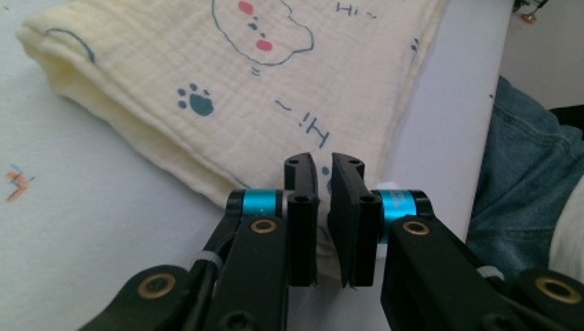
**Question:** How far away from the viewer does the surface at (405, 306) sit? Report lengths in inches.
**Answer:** 2.5 in

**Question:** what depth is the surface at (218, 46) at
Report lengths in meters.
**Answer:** 0.144 m

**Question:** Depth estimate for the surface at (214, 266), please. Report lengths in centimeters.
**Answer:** 6.3 cm

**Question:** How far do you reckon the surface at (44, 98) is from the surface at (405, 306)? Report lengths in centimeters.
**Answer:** 14.3 cm

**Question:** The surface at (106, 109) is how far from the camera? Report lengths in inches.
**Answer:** 4.5 in

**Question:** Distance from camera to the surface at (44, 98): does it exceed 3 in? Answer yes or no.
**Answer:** yes

